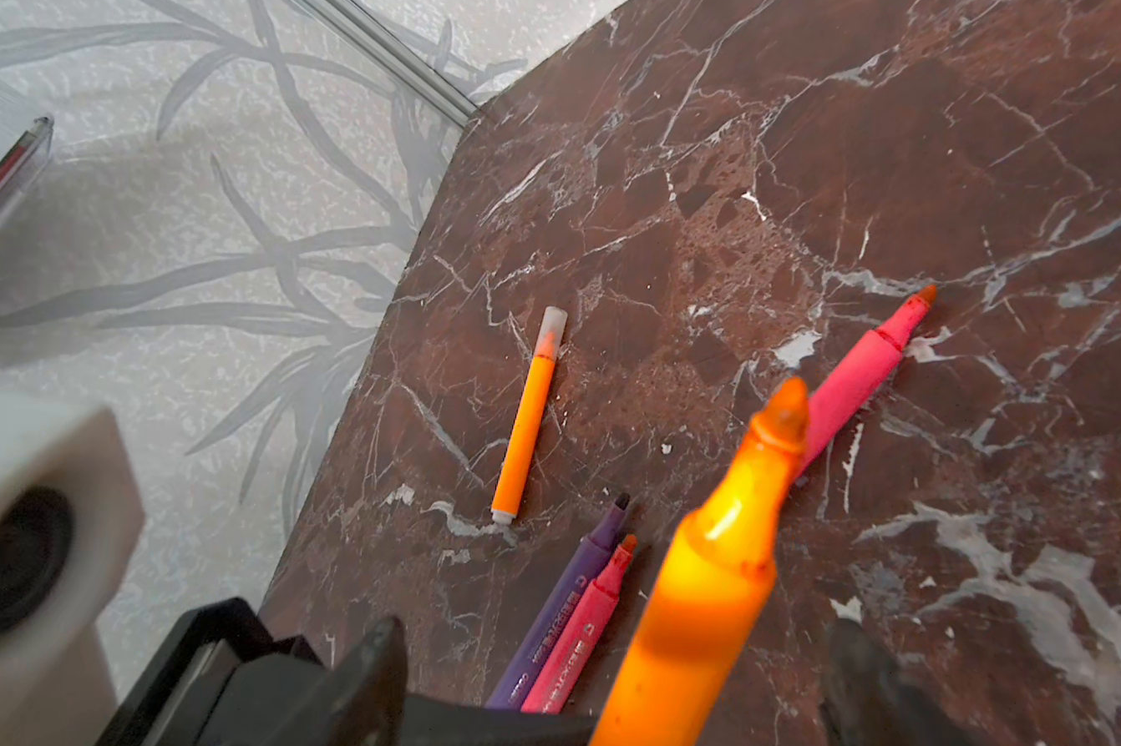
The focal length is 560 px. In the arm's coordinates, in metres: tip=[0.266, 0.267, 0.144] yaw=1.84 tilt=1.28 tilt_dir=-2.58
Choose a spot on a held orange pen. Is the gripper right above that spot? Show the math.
Held orange pen: at (692, 595)
Where the gripper would land: (614, 647)
Gap right in the picture: about 0.022 m
Gap up in the picture: about 0.001 m
Picture right, in the arm's axes = (cos(yaw), sin(yaw)) = (cos(1.84), sin(1.84)) = (-0.266, 0.964)
Picture up, in the arm's axes = (-sin(yaw), cos(yaw)) = (-0.964, -0.266)
Move = gap right * picture right + gap up * picture up = 0.022 * (-0.266, 0.964) + 0.001 * (-0.964, -0.266) = (-0.007, 0.021) m
New position = tip + move = (0.266, 0.267) + (-0.007, 0.021) = (0.259, 0.288) m
Distance to move = sqrt((-0.007)^2 + 0.021^2) = 0.022 m
Lined up (within 0.02 m)? 0.022 >= 0.02, so no
